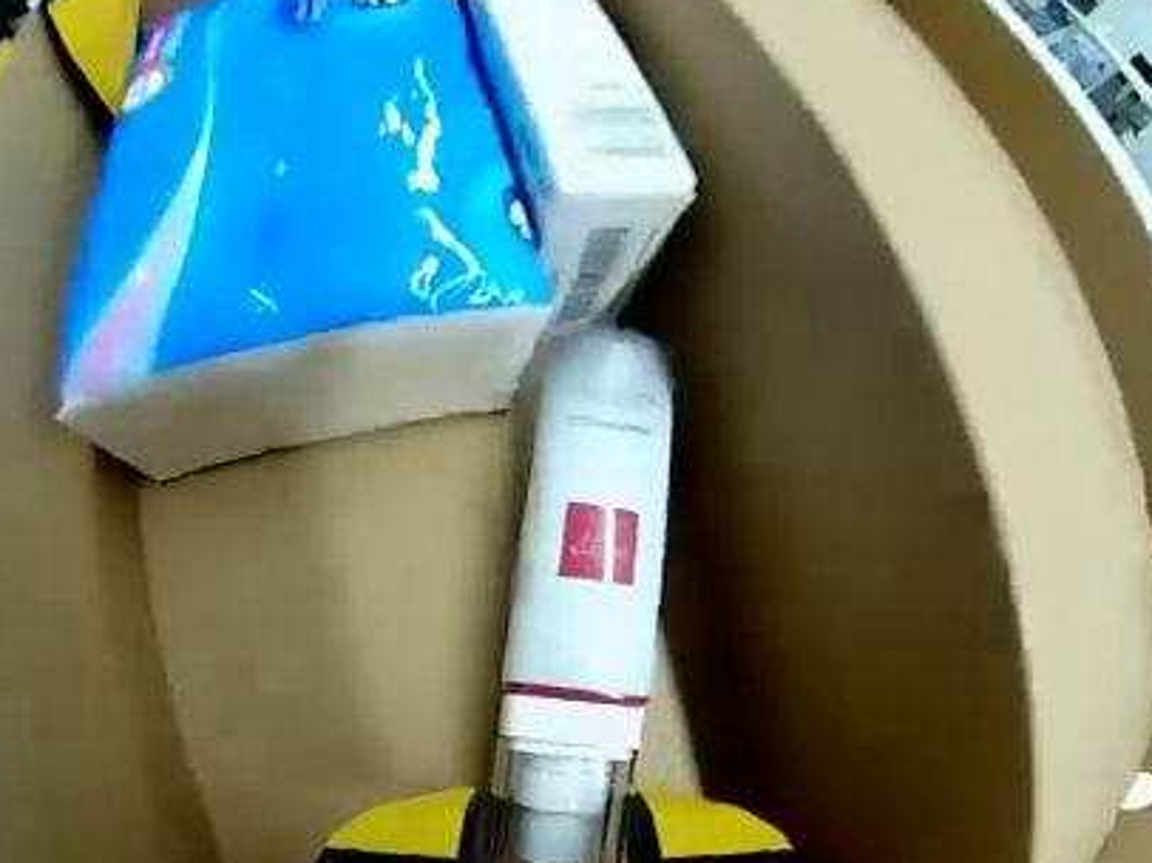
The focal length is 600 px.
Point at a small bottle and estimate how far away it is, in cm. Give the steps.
Location: (591, 535)
Edge pixels: (515, 602), (655, 620)
Size in the image = √((655 − 515)² + (620 − 602)²) = 141 px
Actual size ≈ 2.8 cm
Depth = focal length × actual size ÷ size in the image = 600 × 2.8 ÷ 141 = 11.9 cm
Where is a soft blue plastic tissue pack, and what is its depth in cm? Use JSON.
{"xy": [307, 174], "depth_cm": 9.5}
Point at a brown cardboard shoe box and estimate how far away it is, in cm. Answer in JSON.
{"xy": [957, 572], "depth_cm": 7.5}
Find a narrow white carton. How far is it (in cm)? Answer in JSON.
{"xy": [605, 171], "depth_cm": 9.5}
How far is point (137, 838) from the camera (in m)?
0.09
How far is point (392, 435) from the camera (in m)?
0.15
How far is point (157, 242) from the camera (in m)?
0.09
